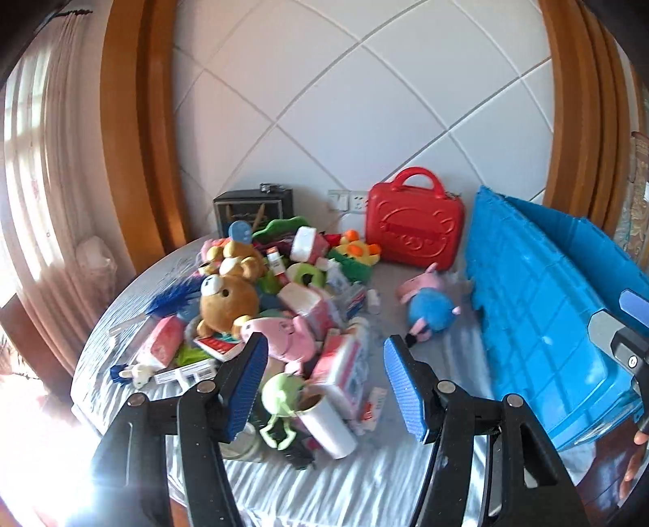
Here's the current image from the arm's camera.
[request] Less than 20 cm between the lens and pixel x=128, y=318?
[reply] no
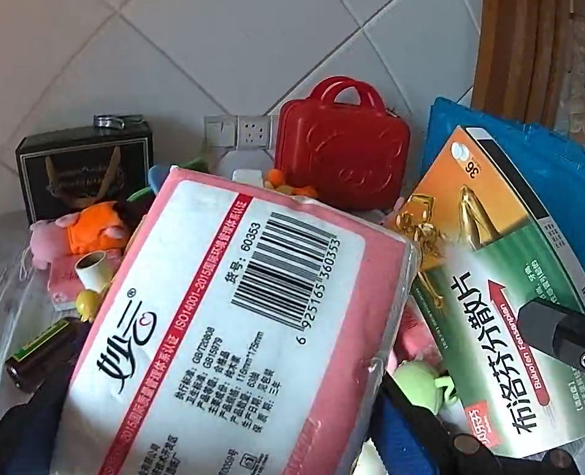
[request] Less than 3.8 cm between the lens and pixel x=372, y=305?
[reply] no
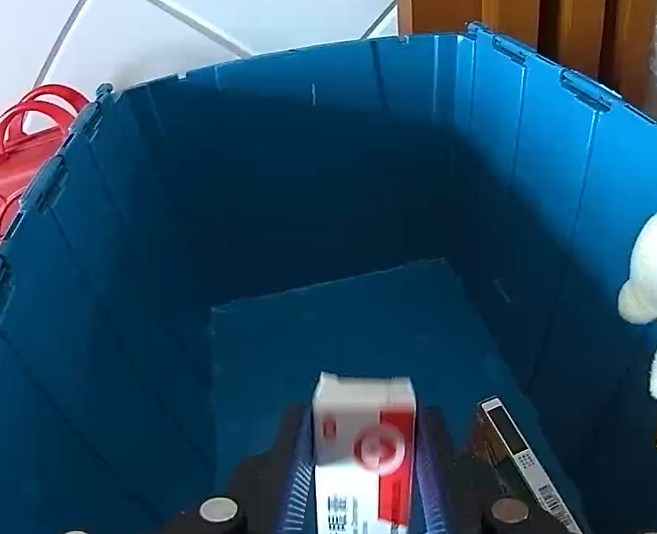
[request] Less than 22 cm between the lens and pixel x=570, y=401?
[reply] no
